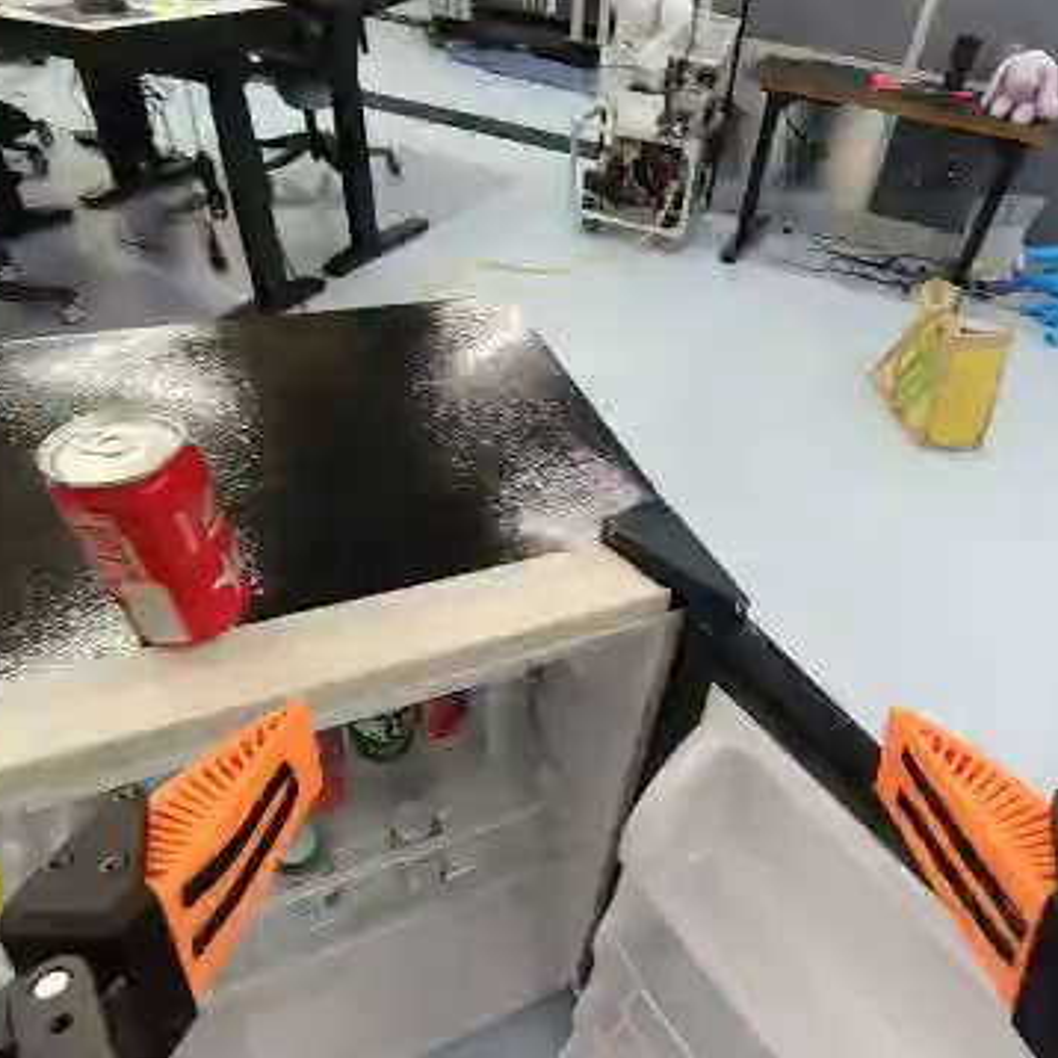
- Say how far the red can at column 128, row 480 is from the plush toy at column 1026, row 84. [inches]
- Estimated: 120.1 in.
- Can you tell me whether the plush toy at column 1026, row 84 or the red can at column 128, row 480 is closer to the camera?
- The closer one is the red can.
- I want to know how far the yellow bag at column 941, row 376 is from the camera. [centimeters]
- The yellow bag at column 941, row 376 sits about 198.0 cm away.
